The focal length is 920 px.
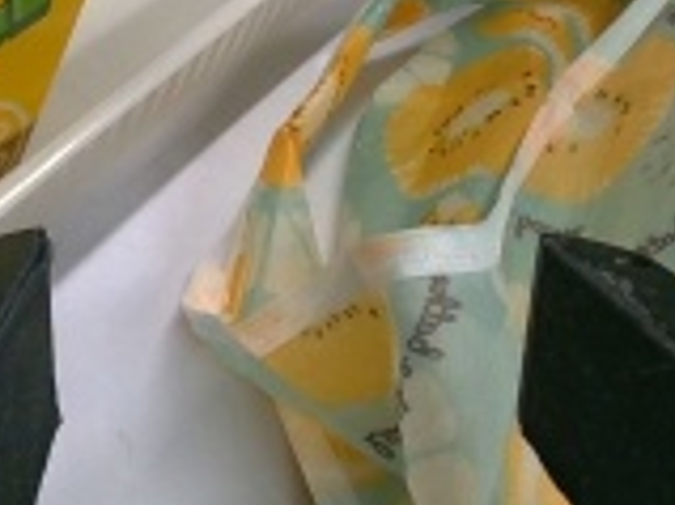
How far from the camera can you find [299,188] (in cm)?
19.5

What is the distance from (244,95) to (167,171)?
1.32 inches

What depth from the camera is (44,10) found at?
144mm

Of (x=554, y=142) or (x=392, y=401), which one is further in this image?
(x=554, y=142)

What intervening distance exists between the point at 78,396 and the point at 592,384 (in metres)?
0.112

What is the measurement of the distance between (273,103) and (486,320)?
0.365 ft

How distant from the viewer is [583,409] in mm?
95

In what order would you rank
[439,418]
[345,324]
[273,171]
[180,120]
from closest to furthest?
[439,418]
[345,324]
[273,171]
[180,120]

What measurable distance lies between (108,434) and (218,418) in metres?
0.024

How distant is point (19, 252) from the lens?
0.095 m

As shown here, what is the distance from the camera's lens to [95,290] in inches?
7.40

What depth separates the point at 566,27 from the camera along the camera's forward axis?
0.246 m

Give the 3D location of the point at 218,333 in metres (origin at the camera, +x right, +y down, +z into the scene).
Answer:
(-0.023, 0.015, 0.173)

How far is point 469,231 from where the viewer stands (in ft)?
0.490

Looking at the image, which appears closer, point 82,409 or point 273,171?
point 82,409

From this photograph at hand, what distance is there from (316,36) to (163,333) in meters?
0.105

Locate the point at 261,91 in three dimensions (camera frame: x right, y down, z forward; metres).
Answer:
(-0.020, -0.041, 0.237)

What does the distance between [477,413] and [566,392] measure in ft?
0.132

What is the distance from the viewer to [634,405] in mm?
87

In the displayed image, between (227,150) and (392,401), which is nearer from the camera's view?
(392,401)

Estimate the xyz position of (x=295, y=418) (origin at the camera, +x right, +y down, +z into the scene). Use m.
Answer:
(-0.009, 0.032, 0.176)

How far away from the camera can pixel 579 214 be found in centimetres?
19.3

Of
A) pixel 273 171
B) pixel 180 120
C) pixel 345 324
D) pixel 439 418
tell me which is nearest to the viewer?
pixel 439 418
